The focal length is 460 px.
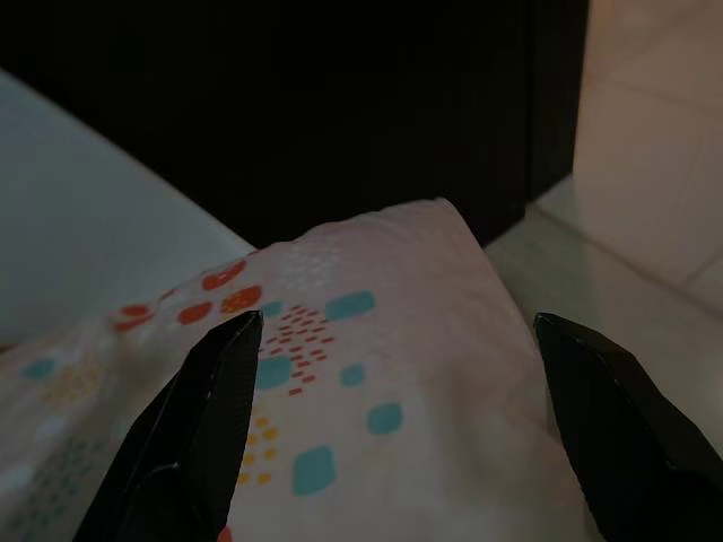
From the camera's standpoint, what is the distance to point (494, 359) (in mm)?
302

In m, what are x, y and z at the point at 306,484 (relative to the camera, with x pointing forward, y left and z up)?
(0.258, 0.031, -0.124)

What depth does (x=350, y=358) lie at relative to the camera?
0.996 ft

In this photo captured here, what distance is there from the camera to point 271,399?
11.42 inches

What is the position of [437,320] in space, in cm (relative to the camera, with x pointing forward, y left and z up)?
(32.3, -5.4, -3.9)

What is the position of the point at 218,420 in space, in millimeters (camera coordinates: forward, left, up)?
(80, 25, -27)

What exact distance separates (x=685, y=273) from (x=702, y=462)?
951 millimetres

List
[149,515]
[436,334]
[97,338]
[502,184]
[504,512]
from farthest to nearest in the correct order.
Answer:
1. [502,184]
2. [97,338]
3. [436,334]
4. [504,512]
5. [149,515]

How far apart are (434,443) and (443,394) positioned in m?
0.031

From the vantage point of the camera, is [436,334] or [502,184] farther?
[502,184]

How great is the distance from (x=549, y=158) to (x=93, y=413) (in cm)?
89.7

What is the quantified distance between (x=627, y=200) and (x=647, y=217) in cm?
5.8

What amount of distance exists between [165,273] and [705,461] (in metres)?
0.534

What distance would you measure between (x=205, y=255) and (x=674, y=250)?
0.852 m

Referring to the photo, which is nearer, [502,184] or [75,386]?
[75,386]

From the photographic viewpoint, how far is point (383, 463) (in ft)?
0.858

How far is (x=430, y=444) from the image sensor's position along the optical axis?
0.869 ft

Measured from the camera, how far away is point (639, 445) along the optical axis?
0.072 m

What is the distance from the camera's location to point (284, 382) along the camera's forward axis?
29.7 cm

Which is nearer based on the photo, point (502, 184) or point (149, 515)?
point (149, 515)

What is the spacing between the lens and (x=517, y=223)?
989mm

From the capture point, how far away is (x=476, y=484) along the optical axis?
25.1cm

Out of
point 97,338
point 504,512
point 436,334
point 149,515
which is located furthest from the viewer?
point 97,338
